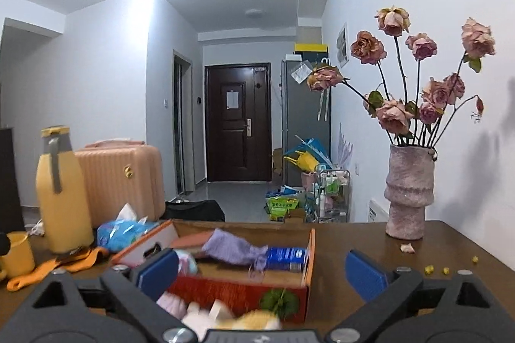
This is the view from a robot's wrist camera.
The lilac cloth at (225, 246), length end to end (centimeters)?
12.4
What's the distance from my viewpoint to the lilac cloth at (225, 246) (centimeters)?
56.1
